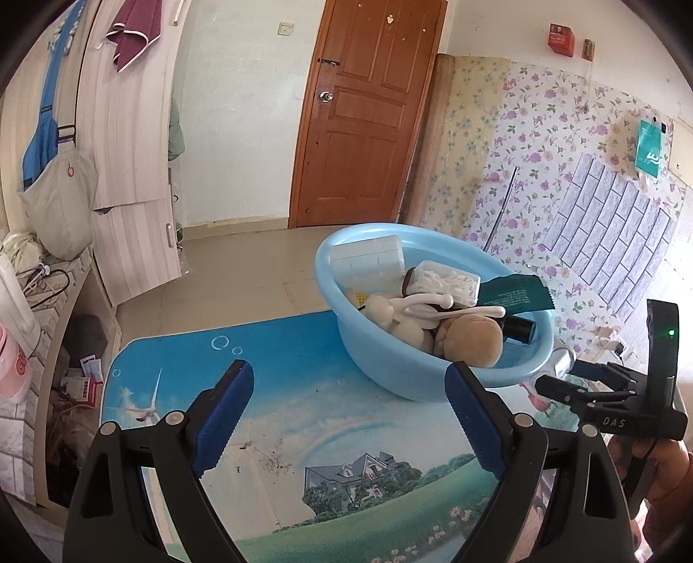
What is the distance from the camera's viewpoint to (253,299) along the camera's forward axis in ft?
3.654

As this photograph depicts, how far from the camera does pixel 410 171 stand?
182.2 centimetres

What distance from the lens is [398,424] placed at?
0.693 ft

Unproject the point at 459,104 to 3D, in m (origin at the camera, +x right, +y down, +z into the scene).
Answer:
(0.752, -1.252, 1.355)

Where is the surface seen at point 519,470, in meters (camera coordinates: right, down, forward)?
(0.044, 0.046, 0.046)

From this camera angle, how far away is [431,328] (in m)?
0.183

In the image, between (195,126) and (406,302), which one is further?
(195,126)

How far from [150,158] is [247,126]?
830 mm

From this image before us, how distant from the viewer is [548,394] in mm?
162

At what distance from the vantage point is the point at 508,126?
112.2 cm

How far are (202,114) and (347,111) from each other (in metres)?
0.846

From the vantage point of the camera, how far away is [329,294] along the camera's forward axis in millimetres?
193

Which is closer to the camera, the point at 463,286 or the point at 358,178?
the point at 463,286

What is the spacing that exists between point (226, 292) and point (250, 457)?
3.485ft

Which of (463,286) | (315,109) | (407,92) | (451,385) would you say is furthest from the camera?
(407,92)

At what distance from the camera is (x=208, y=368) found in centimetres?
22.3

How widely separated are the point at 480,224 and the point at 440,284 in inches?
61.51
